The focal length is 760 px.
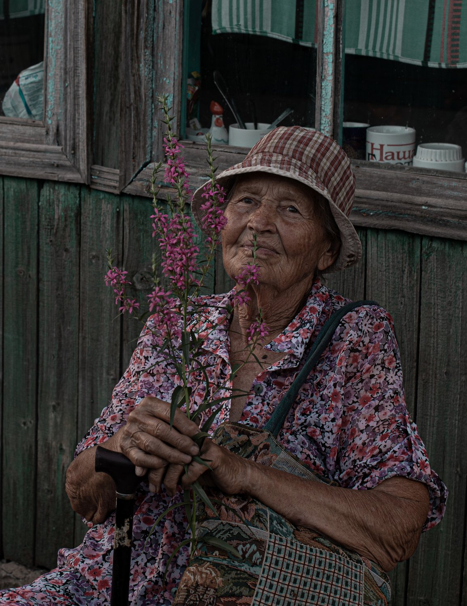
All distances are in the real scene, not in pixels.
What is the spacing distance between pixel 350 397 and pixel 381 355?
15cm

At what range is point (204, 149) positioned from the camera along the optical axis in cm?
293

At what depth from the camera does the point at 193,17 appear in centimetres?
296

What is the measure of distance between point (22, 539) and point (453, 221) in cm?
254

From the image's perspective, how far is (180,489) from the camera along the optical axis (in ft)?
6.85

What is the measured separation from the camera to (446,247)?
2545mm

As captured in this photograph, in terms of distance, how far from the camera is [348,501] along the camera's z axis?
6.18 ft

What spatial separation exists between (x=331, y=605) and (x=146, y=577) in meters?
0.62

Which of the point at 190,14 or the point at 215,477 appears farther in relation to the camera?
the point at 190,14

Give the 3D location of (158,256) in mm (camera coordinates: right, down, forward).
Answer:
(-302, -185, 3023)

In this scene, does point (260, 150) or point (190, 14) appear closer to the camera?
point (260, 150)

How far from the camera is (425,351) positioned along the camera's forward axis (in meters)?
2.63

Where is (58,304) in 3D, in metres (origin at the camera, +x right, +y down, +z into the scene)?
(-0.78, 0.01, 3.38)

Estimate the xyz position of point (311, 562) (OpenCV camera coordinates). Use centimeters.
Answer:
(18, 59, 173)

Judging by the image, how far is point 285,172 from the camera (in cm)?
211

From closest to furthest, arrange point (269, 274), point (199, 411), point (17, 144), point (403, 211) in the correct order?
1. point (199, 411)
2. point (269, 274)
3. point (403, 211)
4. point (17, 144)

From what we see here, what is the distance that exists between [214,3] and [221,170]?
65 centimetres

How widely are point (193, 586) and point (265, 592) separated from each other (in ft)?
0.54

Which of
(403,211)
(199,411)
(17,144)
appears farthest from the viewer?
(17,144)

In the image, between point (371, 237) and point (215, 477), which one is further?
point (371, 237)

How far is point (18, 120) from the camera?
11.1ft

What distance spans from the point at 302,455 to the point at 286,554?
0.38 metres

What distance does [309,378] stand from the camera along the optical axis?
2113mm
